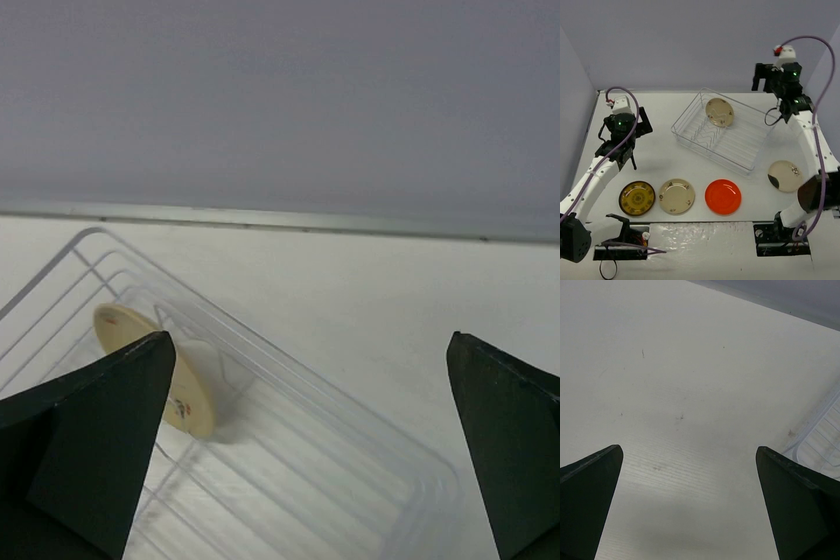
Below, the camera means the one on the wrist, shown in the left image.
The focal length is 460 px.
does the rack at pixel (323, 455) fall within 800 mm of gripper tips yep
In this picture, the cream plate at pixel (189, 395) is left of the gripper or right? left
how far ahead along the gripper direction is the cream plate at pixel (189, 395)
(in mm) 105
